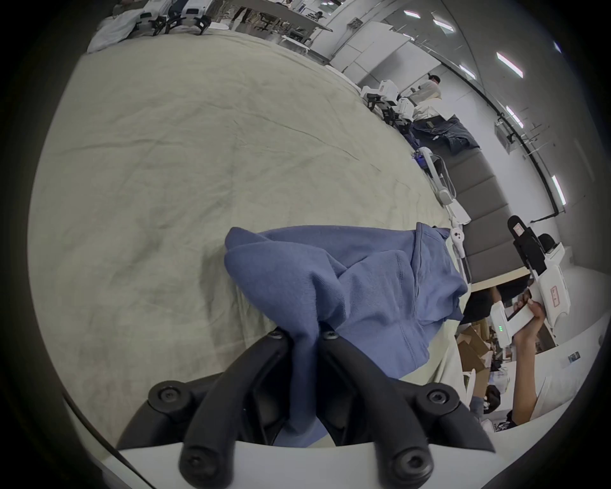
nearer the camera? the spot at (174, 112) or the spot at (358, 109)
Between the spot at (358, 109) and the spot at (174, 112), the nearer to the camera turns out to be the spot at (174, 112).
the camera and the spot at (430, 366) more than 0.1 m apart? Answer yes or no.
yes
Q: distance between the spot at (174, 112) and the spot at (151, 288)?
The vector from the spot at (174, 112) to the spot at (151, 288) has a length of 0.171 m.
From the camera, how far is the spot at (151, 288)?
The range from the camera to the spot at (151, 288) is 0.078 m.
